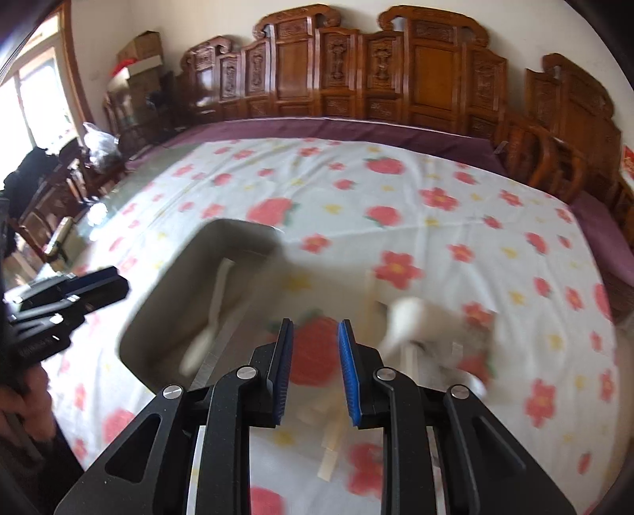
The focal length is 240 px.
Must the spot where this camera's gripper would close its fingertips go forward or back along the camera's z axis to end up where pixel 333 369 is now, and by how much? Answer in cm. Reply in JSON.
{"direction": "forward", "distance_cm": 8.1}

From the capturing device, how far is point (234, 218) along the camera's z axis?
0.374 metres

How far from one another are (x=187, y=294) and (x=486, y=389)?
0.354 meters

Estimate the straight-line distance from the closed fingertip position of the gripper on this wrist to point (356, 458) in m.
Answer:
0.128

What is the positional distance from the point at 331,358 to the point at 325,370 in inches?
0.51

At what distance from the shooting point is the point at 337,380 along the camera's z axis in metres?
0.203

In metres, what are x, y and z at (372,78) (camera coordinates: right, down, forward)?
(0.263, -0.874, 0.856)

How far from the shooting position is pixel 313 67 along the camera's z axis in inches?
36.23

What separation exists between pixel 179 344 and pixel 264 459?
0.155m

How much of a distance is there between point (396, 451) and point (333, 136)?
3.158 feet

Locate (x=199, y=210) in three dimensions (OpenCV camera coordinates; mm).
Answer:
(-213, -105, 406)

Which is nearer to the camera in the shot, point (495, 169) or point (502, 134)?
point (495, 169)

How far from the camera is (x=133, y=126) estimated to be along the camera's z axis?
1.122 m

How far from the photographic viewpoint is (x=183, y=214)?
406 mm

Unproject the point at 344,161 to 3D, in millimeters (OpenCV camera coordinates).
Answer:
(58, -215, 461)

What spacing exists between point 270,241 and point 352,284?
10.6 cm

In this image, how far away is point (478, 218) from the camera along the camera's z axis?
1.057 ft

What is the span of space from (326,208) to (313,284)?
142 mm

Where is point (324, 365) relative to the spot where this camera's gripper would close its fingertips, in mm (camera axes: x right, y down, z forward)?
(7, 54, 84)

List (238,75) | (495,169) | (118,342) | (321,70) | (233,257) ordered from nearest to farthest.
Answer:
(118,342) → (233,257) → (495,169) → (321,70) → (238,75)

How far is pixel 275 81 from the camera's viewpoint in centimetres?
103.6

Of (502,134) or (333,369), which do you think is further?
(502,134)

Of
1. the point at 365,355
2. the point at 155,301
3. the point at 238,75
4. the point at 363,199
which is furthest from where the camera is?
the point at 238,75

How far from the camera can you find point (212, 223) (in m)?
0.286

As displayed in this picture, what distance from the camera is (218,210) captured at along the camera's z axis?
1.289ft

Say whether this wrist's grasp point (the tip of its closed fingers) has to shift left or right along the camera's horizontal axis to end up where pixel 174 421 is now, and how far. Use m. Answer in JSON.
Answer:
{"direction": "left", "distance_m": 0.040}

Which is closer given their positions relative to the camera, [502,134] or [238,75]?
[502,134]
